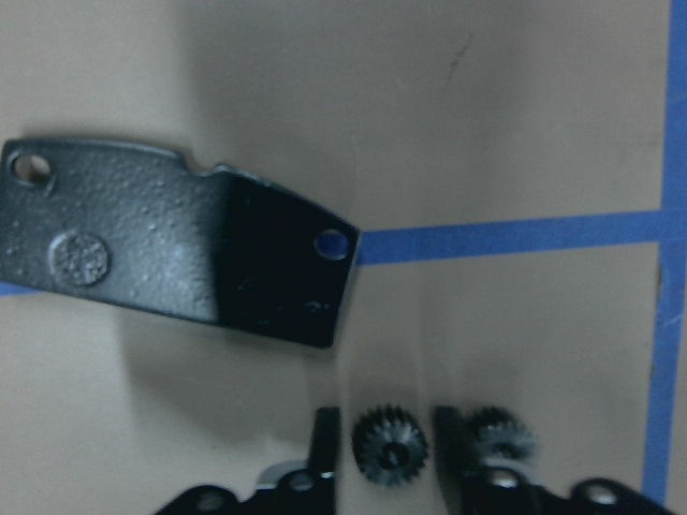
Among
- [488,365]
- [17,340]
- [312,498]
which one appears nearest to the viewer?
[312,498]

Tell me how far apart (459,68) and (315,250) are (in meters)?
0.07

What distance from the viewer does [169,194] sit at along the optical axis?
12.5 cm

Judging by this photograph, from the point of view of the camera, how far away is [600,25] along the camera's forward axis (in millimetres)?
142

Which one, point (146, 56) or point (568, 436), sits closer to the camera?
point (146, 56)

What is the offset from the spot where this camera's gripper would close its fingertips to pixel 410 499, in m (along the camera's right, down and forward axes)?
(0.008, 0.021, 0.002)

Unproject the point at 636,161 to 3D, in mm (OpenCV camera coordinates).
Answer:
(88, -30, 151)

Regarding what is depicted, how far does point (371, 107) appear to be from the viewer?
0.450 feet

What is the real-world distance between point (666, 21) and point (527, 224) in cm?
7.1

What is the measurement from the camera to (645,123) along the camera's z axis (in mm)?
150

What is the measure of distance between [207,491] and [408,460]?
0.07 m

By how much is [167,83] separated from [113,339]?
0.07 meters

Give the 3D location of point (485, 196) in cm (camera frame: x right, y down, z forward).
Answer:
(4.1, -1.8, 14.7)

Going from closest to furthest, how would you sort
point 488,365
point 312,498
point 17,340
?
point 312,498, point 17,340, point 488,365

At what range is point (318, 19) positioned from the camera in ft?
0.43

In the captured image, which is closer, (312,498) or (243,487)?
(312,498)

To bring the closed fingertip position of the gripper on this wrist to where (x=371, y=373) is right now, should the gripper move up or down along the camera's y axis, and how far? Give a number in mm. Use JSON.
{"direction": "up", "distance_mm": 22}

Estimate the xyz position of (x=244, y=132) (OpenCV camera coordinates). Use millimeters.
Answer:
(-27, -34, 134)

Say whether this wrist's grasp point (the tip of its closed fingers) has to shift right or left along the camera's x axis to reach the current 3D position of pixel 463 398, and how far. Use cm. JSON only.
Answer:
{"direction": "right", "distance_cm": 2.5}

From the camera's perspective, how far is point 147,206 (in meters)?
0.12

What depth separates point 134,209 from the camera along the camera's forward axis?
124 mm

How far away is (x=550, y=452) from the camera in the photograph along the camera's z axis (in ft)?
0.55

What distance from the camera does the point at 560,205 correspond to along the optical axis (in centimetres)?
15.1

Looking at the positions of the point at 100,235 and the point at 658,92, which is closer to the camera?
the point at 100,235

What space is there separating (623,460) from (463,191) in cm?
11.2

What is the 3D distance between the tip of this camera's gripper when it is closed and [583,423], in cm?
6.7

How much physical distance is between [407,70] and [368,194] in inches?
1.40
